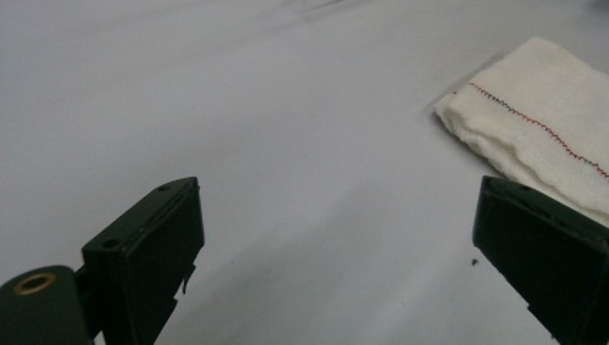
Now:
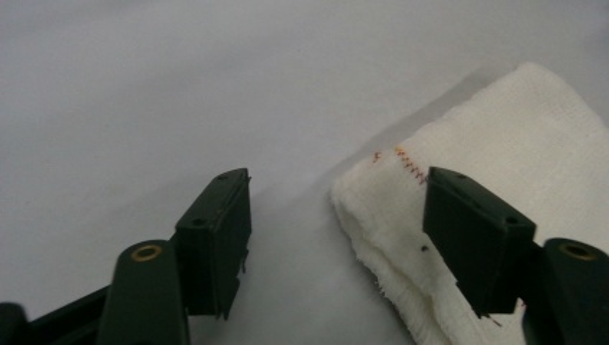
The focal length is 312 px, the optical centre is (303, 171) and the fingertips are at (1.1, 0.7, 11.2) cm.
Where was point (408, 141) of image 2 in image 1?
[474, 80]
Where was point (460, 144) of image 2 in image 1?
[506, 78]
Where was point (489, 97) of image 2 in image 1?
[514, 56]
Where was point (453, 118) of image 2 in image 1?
[497, 66]
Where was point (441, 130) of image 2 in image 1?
[492, 73]
